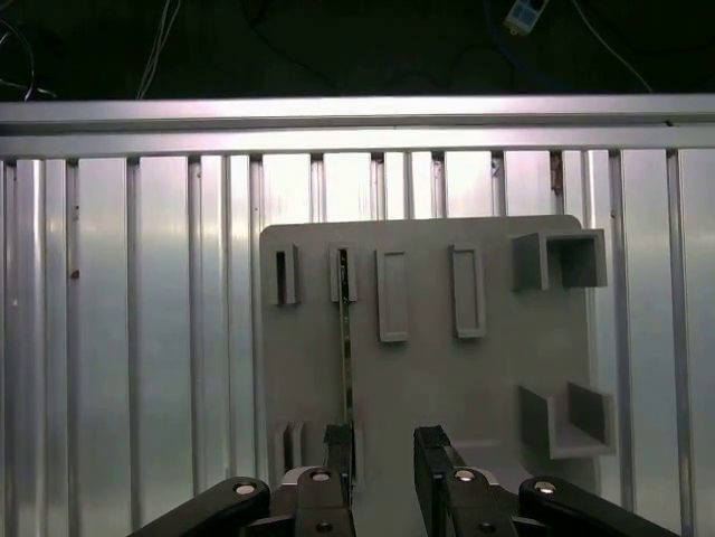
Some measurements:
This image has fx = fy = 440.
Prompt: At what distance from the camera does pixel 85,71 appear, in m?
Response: Depth: 1.123 m.

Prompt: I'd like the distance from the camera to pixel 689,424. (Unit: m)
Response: It's roughly 0.289 m from the lens.

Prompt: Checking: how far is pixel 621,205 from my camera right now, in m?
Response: Its depth is about 0.294 m.

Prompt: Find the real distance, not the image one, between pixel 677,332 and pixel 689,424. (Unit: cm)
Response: It comes to 6.1 cm.

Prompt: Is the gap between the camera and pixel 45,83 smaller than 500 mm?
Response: no

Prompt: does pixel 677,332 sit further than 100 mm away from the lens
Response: yes

